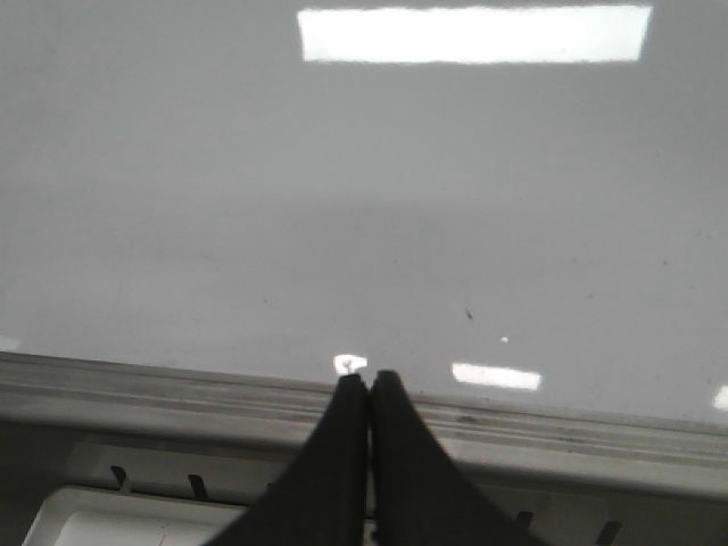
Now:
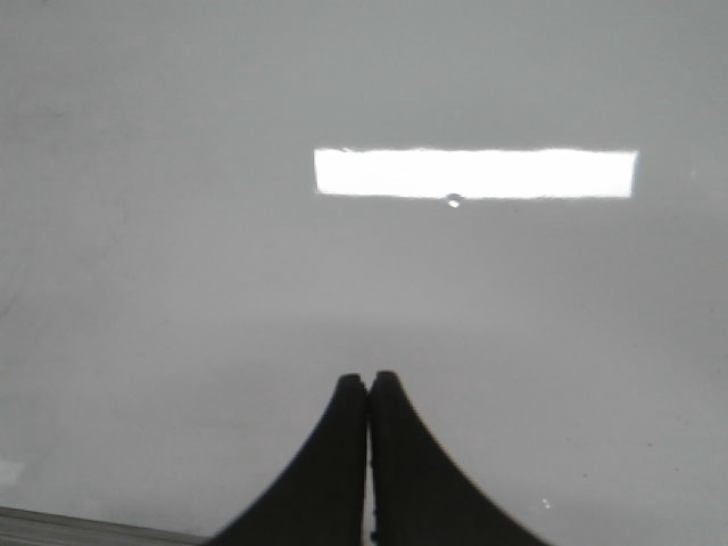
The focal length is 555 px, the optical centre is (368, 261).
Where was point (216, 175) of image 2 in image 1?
out of view
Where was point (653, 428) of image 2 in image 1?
[671, 248]
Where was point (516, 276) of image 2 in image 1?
[526, 82]
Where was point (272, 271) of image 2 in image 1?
[237, 83]
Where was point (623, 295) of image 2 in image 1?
[650, 100]
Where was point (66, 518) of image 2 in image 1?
[28, 356]
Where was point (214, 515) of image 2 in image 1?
[190, 350]
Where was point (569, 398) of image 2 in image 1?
[579, 219]
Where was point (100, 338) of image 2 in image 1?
[45, 165]
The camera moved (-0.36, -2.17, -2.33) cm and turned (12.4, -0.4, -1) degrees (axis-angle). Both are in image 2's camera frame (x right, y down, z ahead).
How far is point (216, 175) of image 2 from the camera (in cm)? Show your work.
In image 1: out of view, so can't triangulate
Depth by eye: about 22.6 cm
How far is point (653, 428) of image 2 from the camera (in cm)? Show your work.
In image 1: (671, 248)
Lens distortion: small
Corrected for the turn = (671, 248) rotated by (-12.4, 0.4, 1) degrees = (681, 375)
Shift in y = 375 - 428 = -53 px
Pixels from centre = 375 - 261 = 114 px
Depth = (focal length * move down - pixels from centre * move ahead) / shift = (555 * (-2.17) - 114 * (-2.33)) / (-53) = (-1204.35 - (-265.62)) / (-53) = -938.73 / (-53) = 17.7 cm
